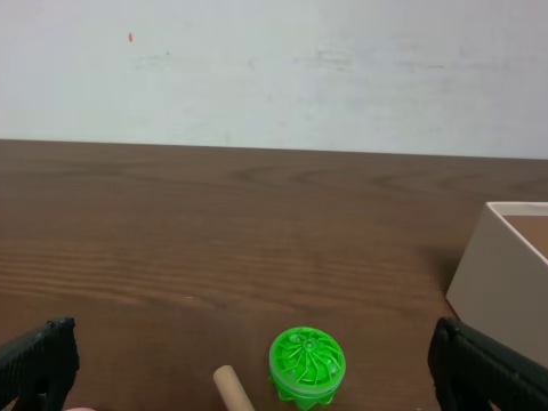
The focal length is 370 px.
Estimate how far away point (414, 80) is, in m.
0.543
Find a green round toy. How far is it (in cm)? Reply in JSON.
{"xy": [307, 360], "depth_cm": 24.3}
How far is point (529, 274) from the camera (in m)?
0.225
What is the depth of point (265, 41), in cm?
52.5
